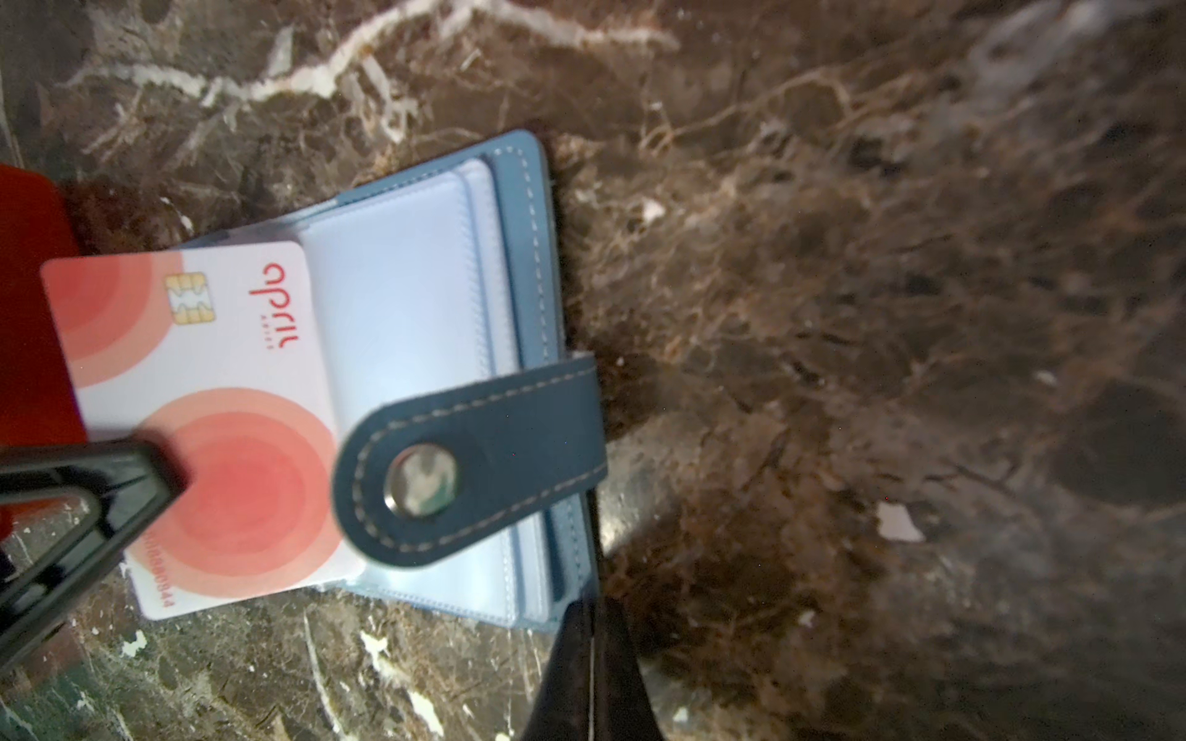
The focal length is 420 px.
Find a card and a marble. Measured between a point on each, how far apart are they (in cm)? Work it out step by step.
Card: at (187, 333), depth ≈ 10.3 cm
Marble: at (871, 202), depth ≈ 6.7 cm
Difference in the image plane ≈ 14.6 cm
Depth difference = 10.3 − 6.7 = 3.6 cm
Straight-line distance = √(difference in the image plane² + depth difference²) = √(14.6² + 3.6²) = 15.0 cm
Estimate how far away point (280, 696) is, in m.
0.161
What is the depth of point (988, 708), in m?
0.071
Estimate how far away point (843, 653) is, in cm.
7.9
